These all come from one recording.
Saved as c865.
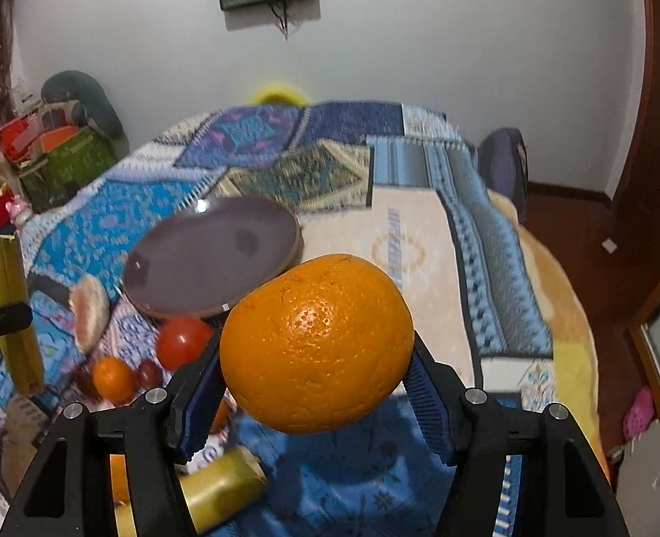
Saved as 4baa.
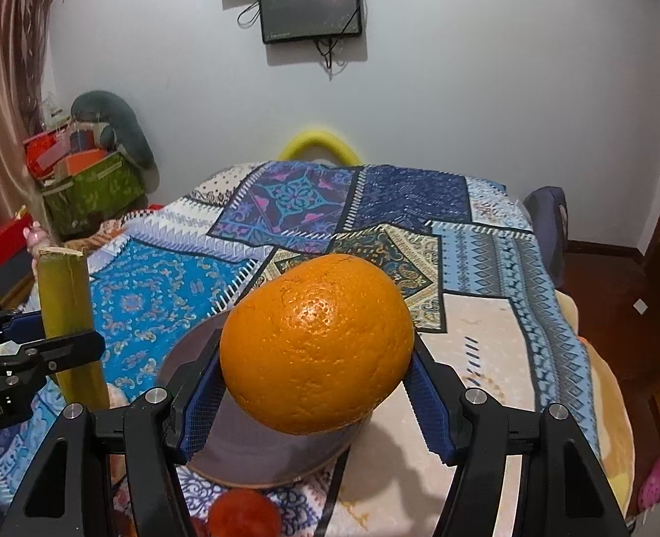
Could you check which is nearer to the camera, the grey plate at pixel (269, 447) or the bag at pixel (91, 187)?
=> the grey plate
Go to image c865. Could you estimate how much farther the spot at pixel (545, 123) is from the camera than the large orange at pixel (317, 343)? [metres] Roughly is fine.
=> about 1.07 metres
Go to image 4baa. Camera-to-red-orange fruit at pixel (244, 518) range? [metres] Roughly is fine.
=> about 0.13 metres
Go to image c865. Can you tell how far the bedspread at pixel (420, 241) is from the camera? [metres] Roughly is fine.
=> about 0.31 metres
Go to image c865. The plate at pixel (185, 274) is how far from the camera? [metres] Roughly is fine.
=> about 0.28 metres
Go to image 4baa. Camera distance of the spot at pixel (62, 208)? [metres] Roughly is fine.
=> about 1.06 metres
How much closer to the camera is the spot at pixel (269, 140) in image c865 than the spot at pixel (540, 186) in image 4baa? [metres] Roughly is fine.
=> 0.63 metres
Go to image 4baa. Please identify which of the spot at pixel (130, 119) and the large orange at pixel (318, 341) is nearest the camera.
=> the large orange at pixel (318, 341)
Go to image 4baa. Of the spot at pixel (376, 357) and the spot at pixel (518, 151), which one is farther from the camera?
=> the spot at pixel (518, 151)
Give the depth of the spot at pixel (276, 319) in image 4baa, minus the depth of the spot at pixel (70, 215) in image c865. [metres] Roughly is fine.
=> -0.26 metres
